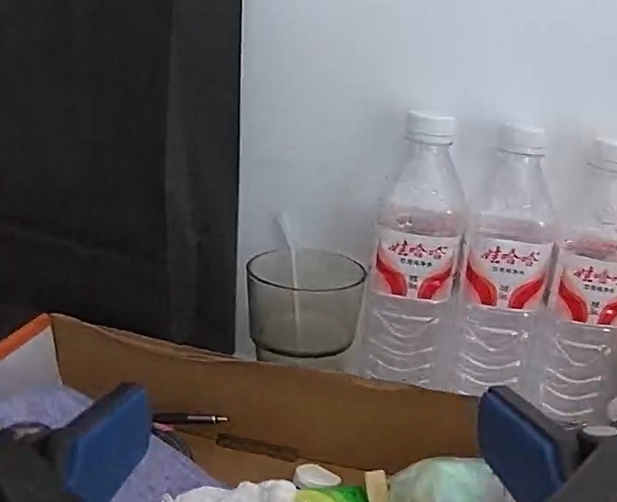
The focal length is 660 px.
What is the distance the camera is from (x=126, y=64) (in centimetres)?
38.4

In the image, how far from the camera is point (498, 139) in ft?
1.37

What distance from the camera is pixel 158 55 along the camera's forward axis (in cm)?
37.2

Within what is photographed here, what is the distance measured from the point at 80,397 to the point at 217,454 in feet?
0.33

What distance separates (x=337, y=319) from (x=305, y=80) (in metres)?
0.17

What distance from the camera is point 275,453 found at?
16.55 inches

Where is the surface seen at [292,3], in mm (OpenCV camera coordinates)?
(-12, -181, 456)

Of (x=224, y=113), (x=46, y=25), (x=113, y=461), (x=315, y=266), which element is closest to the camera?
(x=113, y=461)

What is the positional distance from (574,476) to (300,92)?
1.396 ft

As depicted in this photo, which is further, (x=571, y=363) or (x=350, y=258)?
(x=350, y=258)

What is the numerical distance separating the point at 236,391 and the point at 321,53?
0.25m

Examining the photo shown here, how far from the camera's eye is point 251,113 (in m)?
0.49

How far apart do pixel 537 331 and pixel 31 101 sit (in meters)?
0.39

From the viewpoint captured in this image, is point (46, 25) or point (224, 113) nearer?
point (46, 25)

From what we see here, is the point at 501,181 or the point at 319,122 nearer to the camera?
the point at 501,181

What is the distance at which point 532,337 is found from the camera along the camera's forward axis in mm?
429

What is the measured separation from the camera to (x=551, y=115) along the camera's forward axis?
0.43m

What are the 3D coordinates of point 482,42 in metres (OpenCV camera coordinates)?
(0.121, -0.144, 0.428)

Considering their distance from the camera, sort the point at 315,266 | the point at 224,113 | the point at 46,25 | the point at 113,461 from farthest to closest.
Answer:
the point at 315,266 → the point at 224,113 → the point at 46,25 → the point at 113,461

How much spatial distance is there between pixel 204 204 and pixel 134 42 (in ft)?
0.42

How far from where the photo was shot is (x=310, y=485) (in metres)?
0.38

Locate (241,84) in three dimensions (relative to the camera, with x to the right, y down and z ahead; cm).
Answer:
(-5.1, -12.6, 48.5)

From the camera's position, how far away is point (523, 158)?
410 mm
